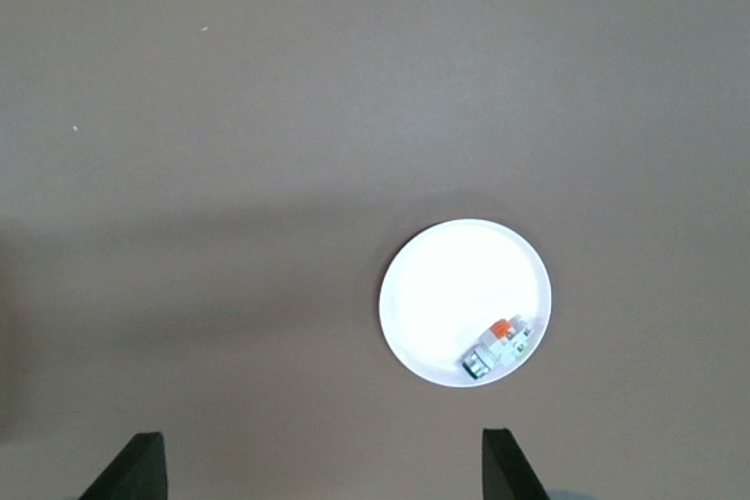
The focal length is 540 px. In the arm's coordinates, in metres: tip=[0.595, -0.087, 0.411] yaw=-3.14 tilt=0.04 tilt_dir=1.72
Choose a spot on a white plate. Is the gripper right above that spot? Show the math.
White plate: pixel (465, 273)
Spot straight below the gripper: (343, 241)
Gap right in the picture ≈ 0.131 m
Gap up in the picture ≈ -0.036 m
Picture right, in the arm's axes = (cos(yaw), sin(yaw)) = (cos(-3.14), sin(-3.14)) = (-1.000, -0.002)
Picture up, in the arm's axes = (-sin(yaw), cos(yaw)) = (0.002, -1.000)
Move = gap right · picture right + gap up · picture up = 0.131 · (-1.000, -0.002) + (-0.036) · (0.002, -1.000) = (-0.131, 0.036) m
New position = tip + move = (0.595, -0.087) + (-0.131, 0.036) = (0.464, -0.051) m
Distance to move = √((-0.131)² + 0.036²) = 0.136 m
Lined up (within 0.02 m)? 0.136 ≥ 0.02, so no
